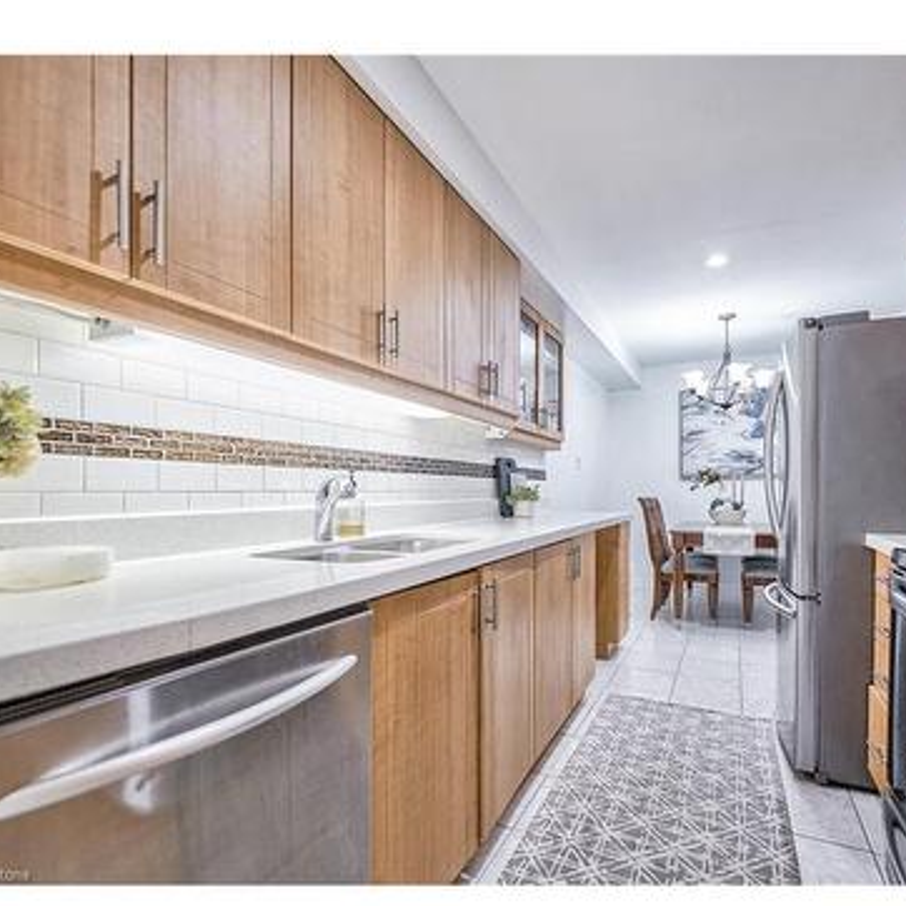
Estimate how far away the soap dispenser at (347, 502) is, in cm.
183.1
